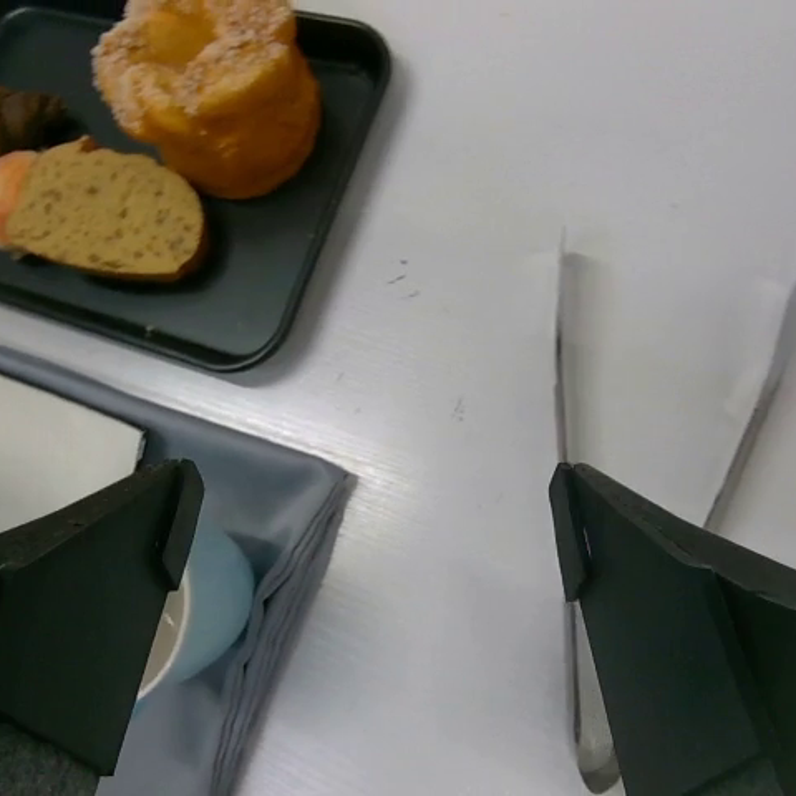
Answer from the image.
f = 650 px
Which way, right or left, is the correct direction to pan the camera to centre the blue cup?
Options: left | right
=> left
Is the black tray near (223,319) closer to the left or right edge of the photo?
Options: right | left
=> left
